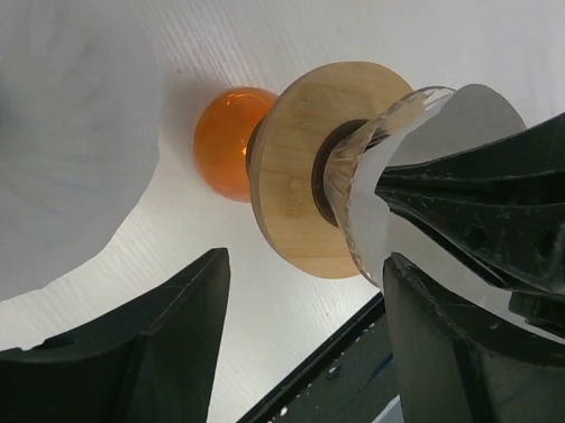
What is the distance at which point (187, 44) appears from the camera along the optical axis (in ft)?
1.021

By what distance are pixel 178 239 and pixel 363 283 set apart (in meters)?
0.210

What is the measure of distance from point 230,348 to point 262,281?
0.218ft

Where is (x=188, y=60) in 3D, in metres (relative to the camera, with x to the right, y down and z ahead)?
(-0.067, -0.108, 0.314)

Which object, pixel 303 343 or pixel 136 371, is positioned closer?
pixel 136 371

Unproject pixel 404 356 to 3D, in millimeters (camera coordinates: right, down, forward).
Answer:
(32, 38, 115)

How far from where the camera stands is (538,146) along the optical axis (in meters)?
0.122

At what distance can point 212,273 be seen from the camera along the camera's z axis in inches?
5.00

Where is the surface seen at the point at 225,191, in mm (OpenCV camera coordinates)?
(-43, -15, 336)

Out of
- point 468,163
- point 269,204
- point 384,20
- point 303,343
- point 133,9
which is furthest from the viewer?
point 303,343

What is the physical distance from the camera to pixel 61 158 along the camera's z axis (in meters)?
0.160

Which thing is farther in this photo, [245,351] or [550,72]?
[550,72]

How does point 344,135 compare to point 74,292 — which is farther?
point 74,292

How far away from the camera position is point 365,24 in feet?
1.256

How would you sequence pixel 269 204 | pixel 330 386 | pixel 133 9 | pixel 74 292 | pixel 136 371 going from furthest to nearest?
1. pixel 330 386
2. pixel 74 292
3. pixel 133 9
4. pixel 269 204
5. pixel 136 371

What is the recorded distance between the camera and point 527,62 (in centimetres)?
51.2

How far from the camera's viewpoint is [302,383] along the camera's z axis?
17.74 inches

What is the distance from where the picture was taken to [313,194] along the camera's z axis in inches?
8.84

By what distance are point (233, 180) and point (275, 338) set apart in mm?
175

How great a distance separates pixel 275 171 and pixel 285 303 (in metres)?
0.229

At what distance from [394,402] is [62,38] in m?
0.523

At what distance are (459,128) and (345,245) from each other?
9.7 cm

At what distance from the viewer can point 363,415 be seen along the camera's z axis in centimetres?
50.5
